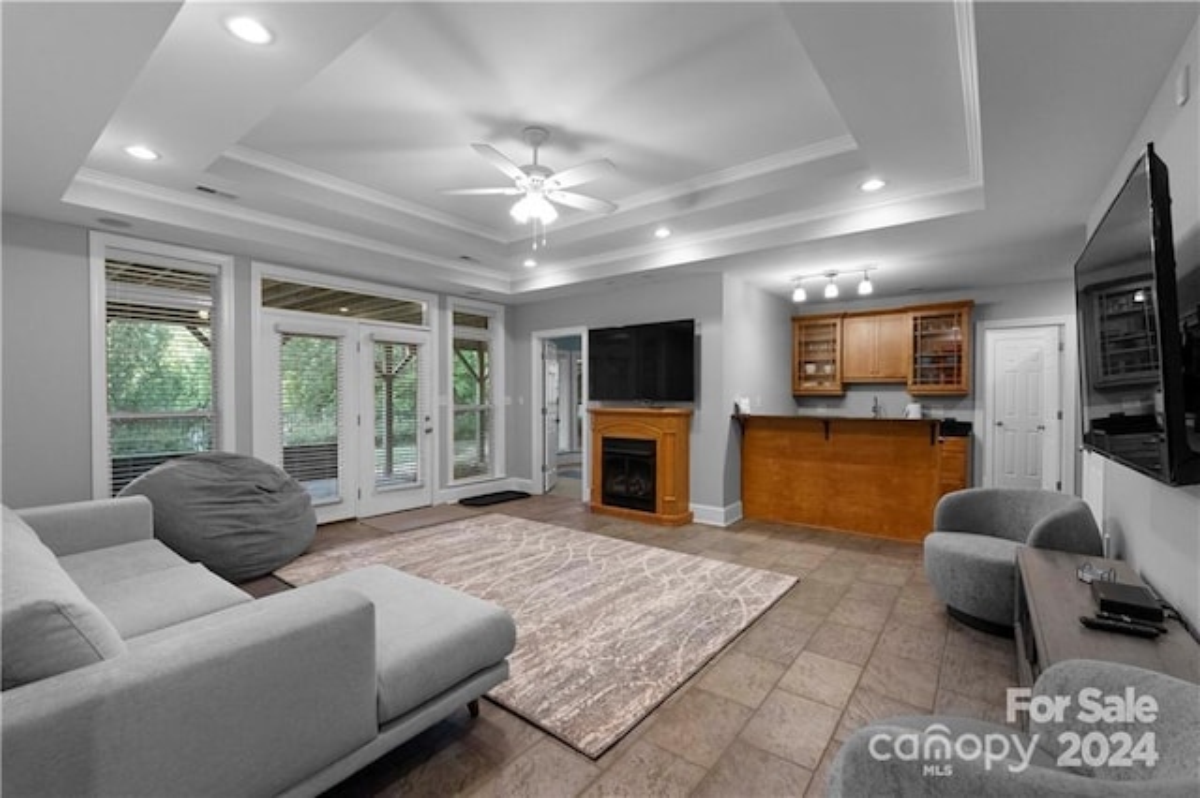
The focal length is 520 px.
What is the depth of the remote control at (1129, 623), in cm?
161.2
